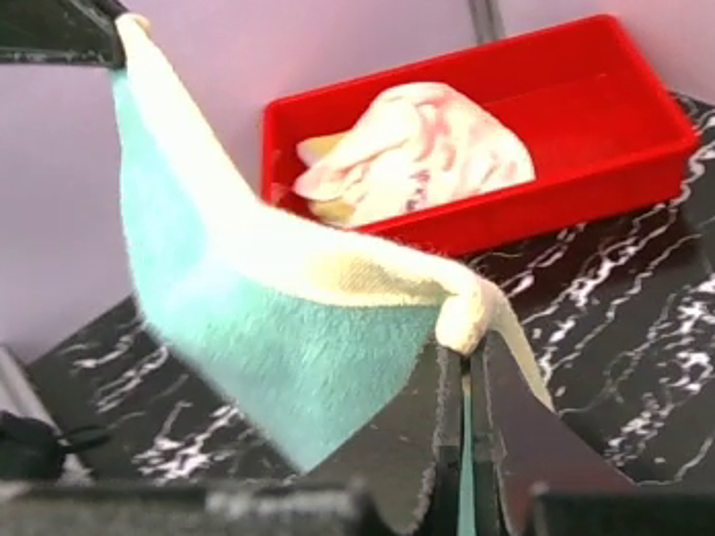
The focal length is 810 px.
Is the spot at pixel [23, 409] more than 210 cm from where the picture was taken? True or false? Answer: false
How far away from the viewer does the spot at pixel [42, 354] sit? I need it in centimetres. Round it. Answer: 95 cm or so.
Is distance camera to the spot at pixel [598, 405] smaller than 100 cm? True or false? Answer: true
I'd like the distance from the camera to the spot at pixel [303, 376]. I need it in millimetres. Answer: 207 mm.
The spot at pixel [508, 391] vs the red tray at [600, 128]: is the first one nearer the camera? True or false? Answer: true
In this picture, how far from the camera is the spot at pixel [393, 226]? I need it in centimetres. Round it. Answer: 76 cm from the camera.
